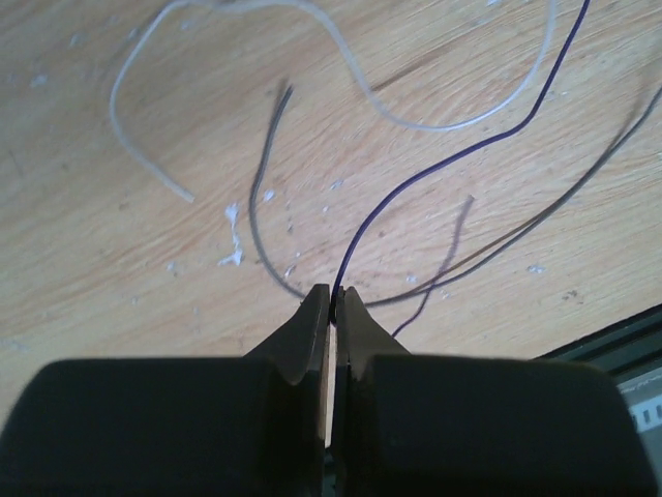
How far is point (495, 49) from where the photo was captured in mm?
211

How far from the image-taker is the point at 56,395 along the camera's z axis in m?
0.032

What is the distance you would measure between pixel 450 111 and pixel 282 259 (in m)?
0.130

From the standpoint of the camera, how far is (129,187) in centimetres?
22.5

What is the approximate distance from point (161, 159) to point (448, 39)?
16.4 cm

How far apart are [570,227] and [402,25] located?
166 mm

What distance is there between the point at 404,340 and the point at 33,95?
0.862 feet

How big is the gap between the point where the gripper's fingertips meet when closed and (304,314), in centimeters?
4.1

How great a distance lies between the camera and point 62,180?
0.220m

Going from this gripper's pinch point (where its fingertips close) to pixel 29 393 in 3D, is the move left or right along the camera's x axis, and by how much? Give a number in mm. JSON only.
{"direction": "left", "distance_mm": 18}

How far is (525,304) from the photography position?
0.941 feet

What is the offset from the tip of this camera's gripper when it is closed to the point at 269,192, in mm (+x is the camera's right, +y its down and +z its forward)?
(-30, -51, 84)

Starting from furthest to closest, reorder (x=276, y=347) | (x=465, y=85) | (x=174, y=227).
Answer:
(x=174, y=227), (x=465, y=85), (x=276, y=347)

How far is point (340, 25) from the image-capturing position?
0.655ft

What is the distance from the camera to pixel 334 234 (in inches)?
9.81

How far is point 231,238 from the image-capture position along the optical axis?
0.800ft

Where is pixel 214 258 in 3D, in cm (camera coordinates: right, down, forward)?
(-7.2, 0.5, 24.9)

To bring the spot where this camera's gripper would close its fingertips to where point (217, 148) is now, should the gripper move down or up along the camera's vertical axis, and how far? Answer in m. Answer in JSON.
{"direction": "up", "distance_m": 0.073}

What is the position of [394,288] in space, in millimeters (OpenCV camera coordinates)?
(42, 26, 270)

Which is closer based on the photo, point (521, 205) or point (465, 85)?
point (465, 85)

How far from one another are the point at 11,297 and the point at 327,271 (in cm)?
19.6

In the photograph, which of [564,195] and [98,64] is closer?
[98,64]

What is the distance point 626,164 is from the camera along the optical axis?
0.246 meters

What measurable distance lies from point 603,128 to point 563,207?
0.050 meters

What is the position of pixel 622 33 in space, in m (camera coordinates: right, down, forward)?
(0.154, -0.115, 0.213)

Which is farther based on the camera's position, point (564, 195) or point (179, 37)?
point (564, 195)

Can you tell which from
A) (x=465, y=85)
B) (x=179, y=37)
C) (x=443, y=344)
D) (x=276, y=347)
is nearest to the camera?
(x=276, y=347)
